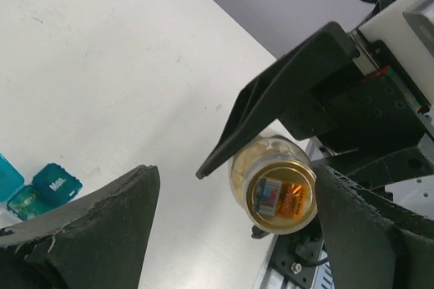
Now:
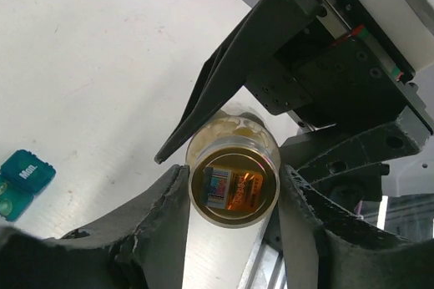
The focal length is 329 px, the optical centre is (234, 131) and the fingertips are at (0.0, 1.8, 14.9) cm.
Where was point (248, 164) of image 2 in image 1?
[295, 176]
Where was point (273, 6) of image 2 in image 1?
[318, 47]
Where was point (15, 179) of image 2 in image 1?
[45, 190]
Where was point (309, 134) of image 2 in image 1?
[330, 159]
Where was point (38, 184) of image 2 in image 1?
[65, 196]
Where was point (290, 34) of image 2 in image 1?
[331, 70]
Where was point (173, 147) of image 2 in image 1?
[216, 163]
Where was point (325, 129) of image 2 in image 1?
[346, 154]
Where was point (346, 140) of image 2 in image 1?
[372, 162]
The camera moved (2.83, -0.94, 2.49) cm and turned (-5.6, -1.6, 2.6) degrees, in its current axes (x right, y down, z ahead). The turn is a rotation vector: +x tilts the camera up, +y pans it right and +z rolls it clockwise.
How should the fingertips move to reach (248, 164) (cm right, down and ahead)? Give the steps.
Same point in image 1: (295, 176)
Lens distortion: small
Without the rotation = (295, 176) rotated by (5.6, 1.6, -2.6) degrees = (305, 141)
Parallax in x = 305 − 248 = 57 px
Pixels from centre = 305 − 234 = 71 px
Depth = (focal length × move right − pixels from centre × move ahead) ÷ parallax = (329 × 2.83 − 71 × 2.49) ÷ 57 = (931.07 − 176.79) ÷ 57 = 754.28 ÷ 57 = 13.2 cm
Right of the camera = (x − centre x) × depth ÷ focal length = (248 − 234) × 13.2 ÷ 329 = 0.6 cm
Down from the camera = (y − centre y) × depth ÷ focal length = (164 − 131) × 13.2 ÷ 329 = 1.3 cm
Offset = (right, down, depth) − fingertips = (0.6, 1.3, 13.2) − (0.0, 1.8, 14.9) = (0.6, -0.5, -1.7) cm
Would closing now pinch that exact spot? maybe
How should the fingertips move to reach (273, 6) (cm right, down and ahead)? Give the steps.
Same point in image 1: (318, 47)
Lens distortion: small
Without the rotation = (318, 47) rotated by (5.6, 1.6, -2.6) degrees = (326, 7)
Parallax in x = 326 − 273 = 53 px
Pixels from centre = 326 − 234 = 92 px
Depth = (focal length × move right − pixels from centre × move ahead) ÷ parallax = (329 × 2.83 − 92 × 2.49) ÷ 53 = (931.07 − 229.08) ÷ 53 = 701.99 ÷ 53 = 13.2 cm
Right of the camera = (x − centre x) × depth ÷ focal length = (273 − 234) × 13.2 ÷ 329 = 1.6 cm
Down from the camera = (y − centre y) × depth ÷ focal length = (6 − 131) × 13.2 ÷ 329 = -5.0 cm
Offset = (right, down, depth) − fingertips = (1.6, -5.0, 13.2) − (0.0, 1.8, 14.9) = (1.6, -6.8, -1.7) cm
Would closing now pinch that exact spot? no
